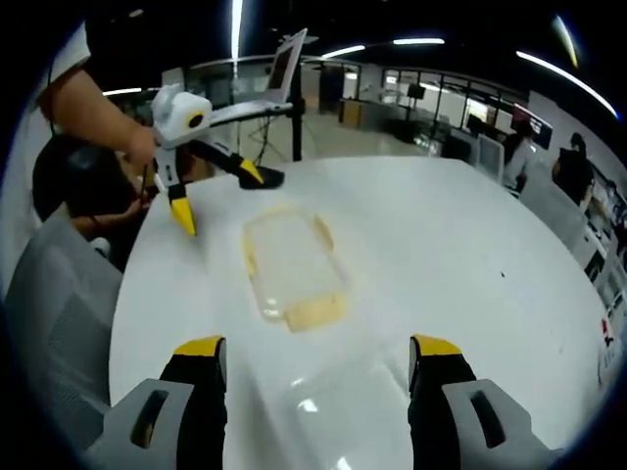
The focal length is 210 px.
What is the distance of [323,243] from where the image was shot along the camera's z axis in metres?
0.29

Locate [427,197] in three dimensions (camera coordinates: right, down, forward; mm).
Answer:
(259, -102, 427)

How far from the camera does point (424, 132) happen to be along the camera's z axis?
3.91 m

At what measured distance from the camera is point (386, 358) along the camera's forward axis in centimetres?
17.2

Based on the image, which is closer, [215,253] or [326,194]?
[215,253]

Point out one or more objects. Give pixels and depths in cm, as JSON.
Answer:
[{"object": "stand", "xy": [279, 73], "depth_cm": 50.1}]

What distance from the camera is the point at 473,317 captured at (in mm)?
198

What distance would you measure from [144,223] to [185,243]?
156 millimetres

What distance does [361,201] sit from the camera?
0.39m

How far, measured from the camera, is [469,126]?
309.5 centimetres

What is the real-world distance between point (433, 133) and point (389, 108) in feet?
3.92

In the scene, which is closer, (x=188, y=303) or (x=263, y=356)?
(x=263, y=356)

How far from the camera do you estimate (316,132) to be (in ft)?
12.23

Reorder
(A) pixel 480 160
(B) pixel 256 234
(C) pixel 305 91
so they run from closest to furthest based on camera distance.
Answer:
(B) pixel 256 234 → (A) pixel 480 160 → (C) pixel 305 91

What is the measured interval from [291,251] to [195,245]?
151 millimetres

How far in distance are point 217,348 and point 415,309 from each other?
0.21 metres

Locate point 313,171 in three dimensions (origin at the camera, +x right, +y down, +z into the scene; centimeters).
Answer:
(-0.6, -16.9, 48.6)

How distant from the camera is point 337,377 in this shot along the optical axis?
0.521 feet
